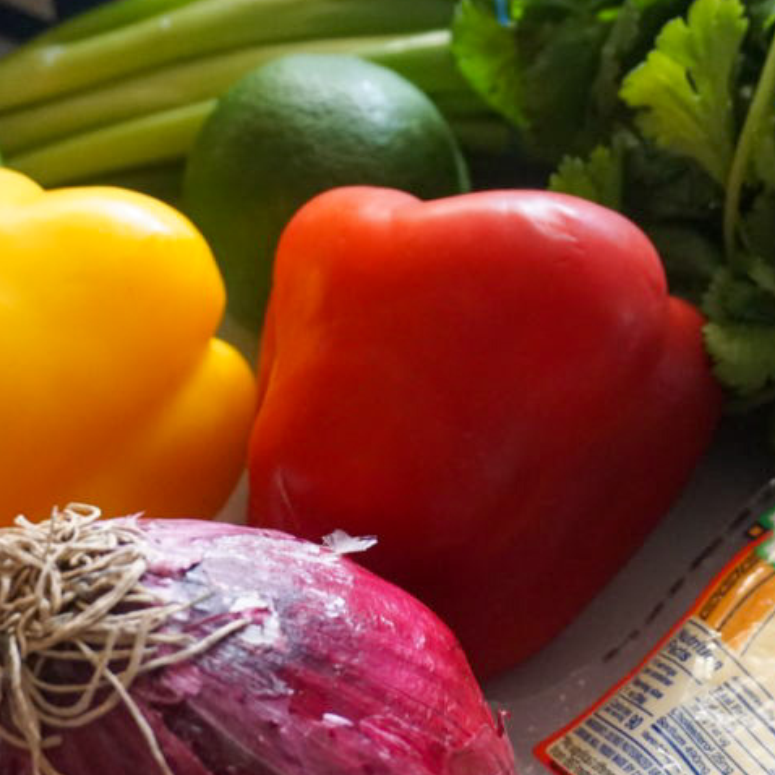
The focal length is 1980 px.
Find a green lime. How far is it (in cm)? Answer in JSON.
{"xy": [307, 159], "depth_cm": 38.5}
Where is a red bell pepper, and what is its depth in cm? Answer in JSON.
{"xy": [479, 401], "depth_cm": 33.4}
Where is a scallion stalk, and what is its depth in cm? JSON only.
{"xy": [211, 83], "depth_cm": 44.9}
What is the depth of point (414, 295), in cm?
33.7
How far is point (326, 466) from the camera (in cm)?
33.5
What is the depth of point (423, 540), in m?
0.34
